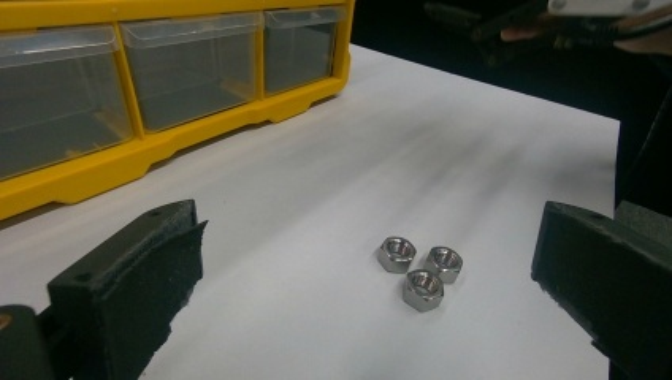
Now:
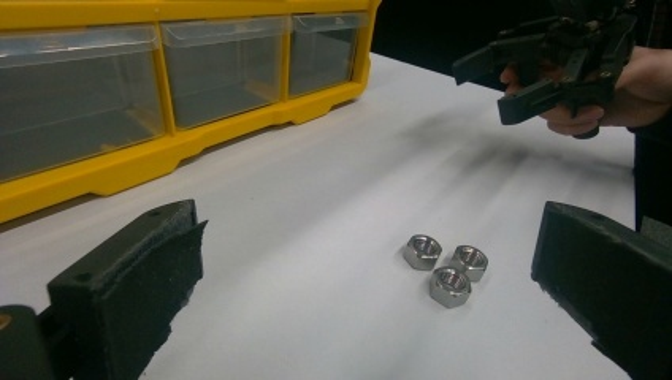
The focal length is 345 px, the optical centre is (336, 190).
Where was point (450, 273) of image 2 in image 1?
[423, 276]
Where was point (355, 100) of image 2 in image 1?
[336, 96]
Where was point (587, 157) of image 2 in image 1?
[569, 150]
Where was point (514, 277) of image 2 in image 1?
[489, 279]
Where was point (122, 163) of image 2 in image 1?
[88, 170]
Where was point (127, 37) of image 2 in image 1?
[84, 39]
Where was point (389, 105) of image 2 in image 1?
[371, 100]
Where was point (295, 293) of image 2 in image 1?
[264, 301]
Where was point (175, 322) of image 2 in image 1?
hidden
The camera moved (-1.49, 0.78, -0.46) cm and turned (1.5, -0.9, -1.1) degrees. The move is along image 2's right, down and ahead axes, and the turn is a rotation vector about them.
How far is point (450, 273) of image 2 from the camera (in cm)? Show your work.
Same point in image 1: (423, 276)
Lens distortion: small
Corrected for the turn = (423, 276) rotated by (-1.5, 0.9, 1.1) degrees = (428, 288)
Parallax in x = 428 - 450 = -22 px
Pixels from centre = 428 - 336 = 92 px
Depth = (focal length * move right - pixels from centre * move ahead) / parallax = (345 * (-1.49) - 92 * (-0.46)) / (-22) = (-514.05 - (-42.32)) / (-22) = -471.73 / (-22) = 21.4 cm
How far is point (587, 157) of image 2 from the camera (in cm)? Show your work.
Same point in image 1: (569, 150)
Lens distortion: small
Corrected for the turn = (569, 150) rotated by (-1.5, 0.9, 1.1) degrees = (577, 163)
Parallax in x = 577 - 587 = -10 px
Pixels from centre = 577 - 336 = 241 px
Depth = (focal length * move right - pixels from centre * move ahead) / parallax = (345 * (-1.49) - 241 * (-0.46)) / (-10) = (-514.05 - (-110.86)) / (-10) = -403.19 / (-10) = 40.3 cm
